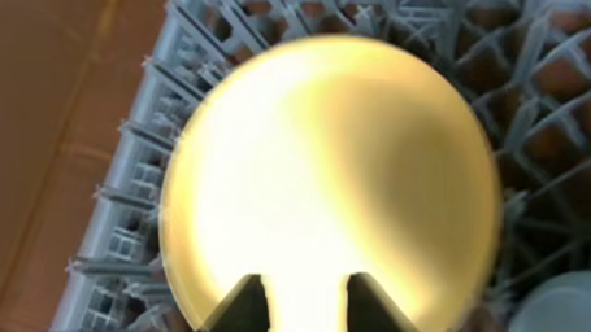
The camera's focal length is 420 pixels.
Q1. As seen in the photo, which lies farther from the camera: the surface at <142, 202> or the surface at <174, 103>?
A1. the surface at <174, 103>

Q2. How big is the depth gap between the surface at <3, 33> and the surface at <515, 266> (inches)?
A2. about 4.2 in

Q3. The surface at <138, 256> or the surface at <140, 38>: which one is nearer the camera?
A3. the surface at <138, 256>

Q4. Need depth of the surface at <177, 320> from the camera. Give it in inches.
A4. about 13.7 in

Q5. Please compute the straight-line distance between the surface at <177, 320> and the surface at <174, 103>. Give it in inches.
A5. about 7.6 in

